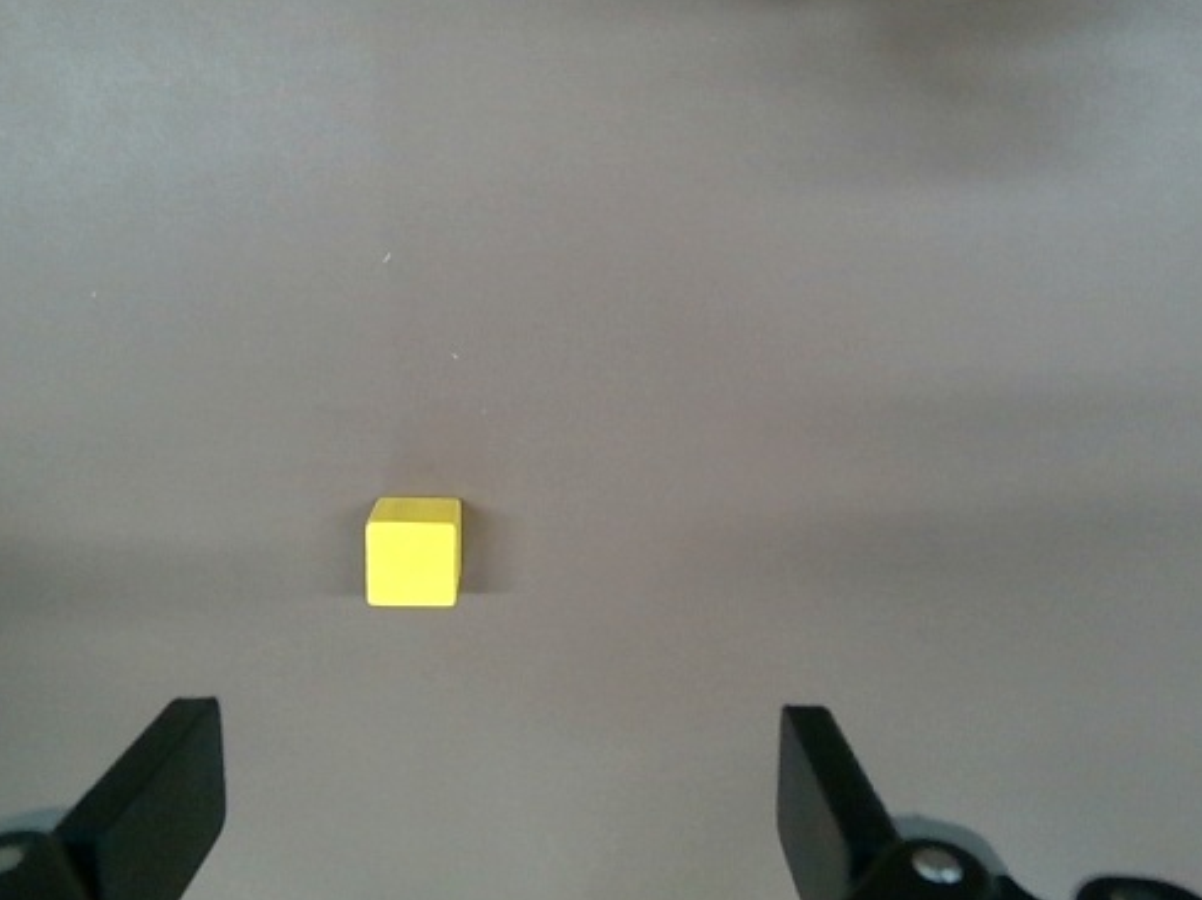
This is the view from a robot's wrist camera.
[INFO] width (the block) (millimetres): 55
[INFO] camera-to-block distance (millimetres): 526
